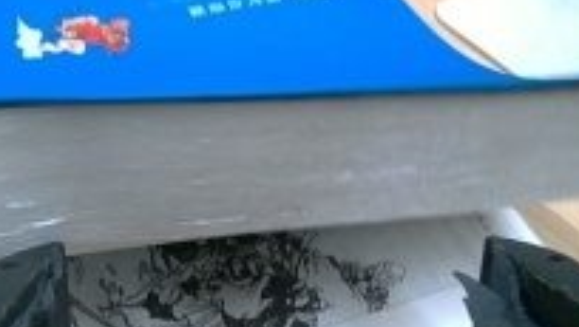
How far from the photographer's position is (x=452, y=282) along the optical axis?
0.608 ft

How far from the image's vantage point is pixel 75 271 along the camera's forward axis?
0.546 ft

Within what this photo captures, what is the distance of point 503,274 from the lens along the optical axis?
96 mm

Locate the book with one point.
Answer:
(117,191)

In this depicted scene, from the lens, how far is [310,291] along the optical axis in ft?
0.574

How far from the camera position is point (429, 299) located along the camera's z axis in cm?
18.0

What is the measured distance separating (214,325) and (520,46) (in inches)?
6.89

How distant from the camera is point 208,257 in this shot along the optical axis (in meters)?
0.177

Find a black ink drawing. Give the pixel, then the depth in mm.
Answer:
[231, 274], 174 mm

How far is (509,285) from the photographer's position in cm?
9.4

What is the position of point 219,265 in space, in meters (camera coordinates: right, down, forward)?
(-0.020, 0.030, 0.175)

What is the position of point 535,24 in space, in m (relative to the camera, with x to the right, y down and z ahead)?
(0.101, -0.057, 0.276)

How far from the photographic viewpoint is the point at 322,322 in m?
0.169
